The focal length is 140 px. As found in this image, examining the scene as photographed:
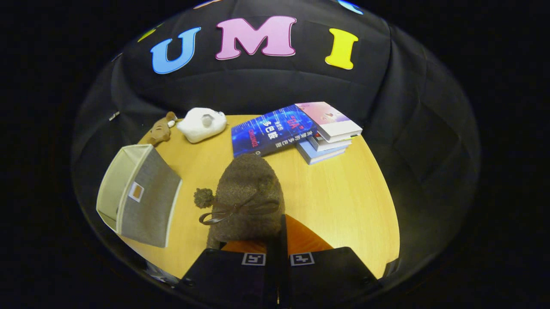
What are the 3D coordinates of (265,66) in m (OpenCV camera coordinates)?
(-0.059, -0.482, 0.500)

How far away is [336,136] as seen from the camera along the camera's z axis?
1.301ft

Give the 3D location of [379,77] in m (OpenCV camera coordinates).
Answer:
(0.590, -0.558, 0.515)

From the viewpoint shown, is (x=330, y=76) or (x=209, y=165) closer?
(x=209, y=165)

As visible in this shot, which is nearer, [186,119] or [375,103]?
[186,119]

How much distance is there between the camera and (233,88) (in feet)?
1.893

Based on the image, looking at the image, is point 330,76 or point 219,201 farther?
point 330,76

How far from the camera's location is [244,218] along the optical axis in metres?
0.114

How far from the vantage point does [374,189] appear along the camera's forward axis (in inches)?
14.18

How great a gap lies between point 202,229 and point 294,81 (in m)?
0.746

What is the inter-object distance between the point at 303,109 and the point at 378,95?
1.989ft

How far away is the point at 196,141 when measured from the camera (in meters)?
0.480

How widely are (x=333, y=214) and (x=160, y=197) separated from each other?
1.446 ft

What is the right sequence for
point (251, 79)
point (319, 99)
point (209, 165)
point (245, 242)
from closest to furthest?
point (245, 242) < point (209, 165) < point (251, 79) < point (319, 99)

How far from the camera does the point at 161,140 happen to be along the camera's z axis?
1.585ft

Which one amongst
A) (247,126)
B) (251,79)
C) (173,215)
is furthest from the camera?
(251,79)

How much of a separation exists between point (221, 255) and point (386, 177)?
1050 millimetres

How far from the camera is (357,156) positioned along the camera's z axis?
46.1 centimetres

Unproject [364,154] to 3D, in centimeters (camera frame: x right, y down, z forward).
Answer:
(32.4, -2.3, 46.7)

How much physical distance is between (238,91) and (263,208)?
0.667 m

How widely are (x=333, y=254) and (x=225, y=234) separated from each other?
0.292 ft

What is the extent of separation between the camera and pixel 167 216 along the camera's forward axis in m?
0.263

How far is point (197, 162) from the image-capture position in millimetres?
418
